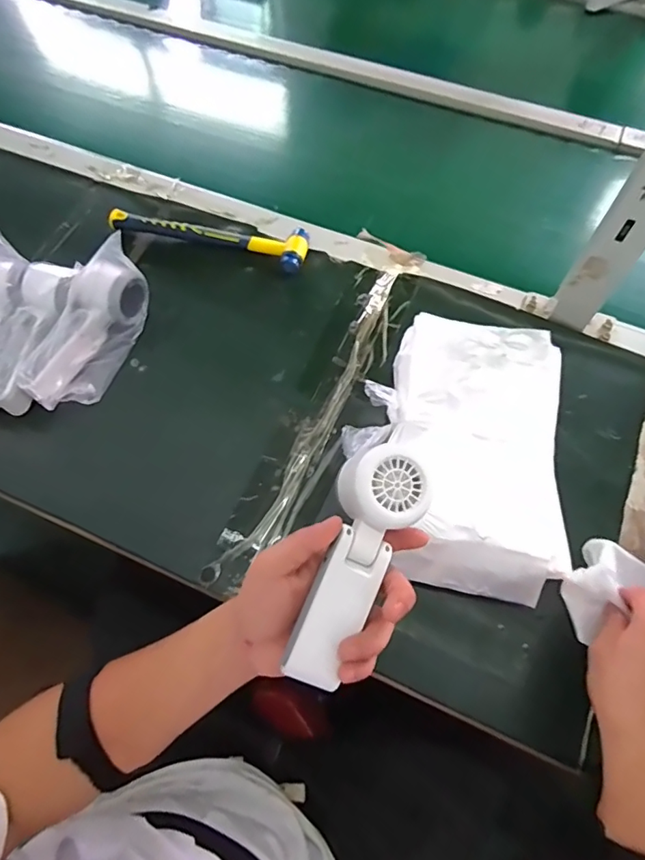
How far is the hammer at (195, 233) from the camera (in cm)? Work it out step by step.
Opposite edges: (109, 227), (309, 248)
Actual span across the view ≈ 24.5 cm
Span in pixels = √((309 - 109)² + (248 - 227)²) = 201 px
Focal length ≈ 500 px
Depth = focal length × actual span / span in pixels = 500 × 24.5 / 201 = 60.9 cm
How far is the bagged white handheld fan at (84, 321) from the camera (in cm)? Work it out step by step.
Opposite edges: (119, 231), (26, 393)
Actual span across the view ≈ 19.5 cm
Span in pixels = √((119 - 26)² + (393 - 231)²) = 187 px
Depth = focal length × actual span / span in pixels = 500 × 19.5 / 187 = 52.1 cm
